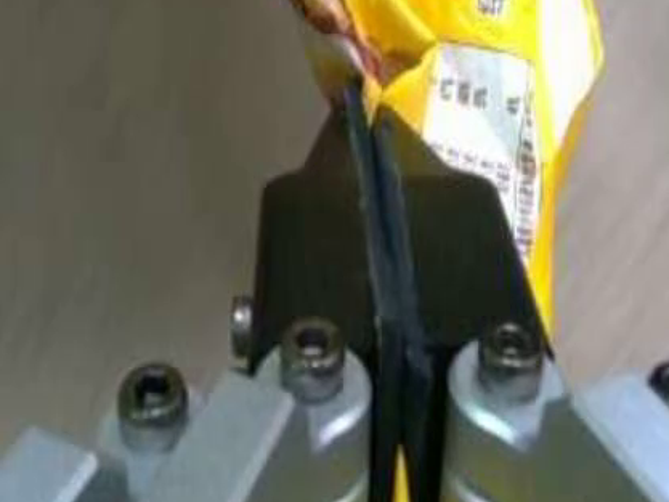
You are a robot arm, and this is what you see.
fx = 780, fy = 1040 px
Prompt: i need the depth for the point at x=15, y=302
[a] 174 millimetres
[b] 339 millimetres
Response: a

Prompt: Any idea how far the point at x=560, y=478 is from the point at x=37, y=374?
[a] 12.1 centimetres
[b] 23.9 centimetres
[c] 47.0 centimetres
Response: a

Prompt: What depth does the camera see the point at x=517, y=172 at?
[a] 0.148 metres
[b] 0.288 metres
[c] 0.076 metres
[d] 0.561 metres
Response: a

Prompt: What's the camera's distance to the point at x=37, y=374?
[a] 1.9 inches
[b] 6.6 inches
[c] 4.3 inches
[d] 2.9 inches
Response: b

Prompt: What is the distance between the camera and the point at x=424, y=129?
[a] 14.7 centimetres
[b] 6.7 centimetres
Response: a

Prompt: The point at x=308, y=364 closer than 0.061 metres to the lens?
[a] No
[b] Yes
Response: a

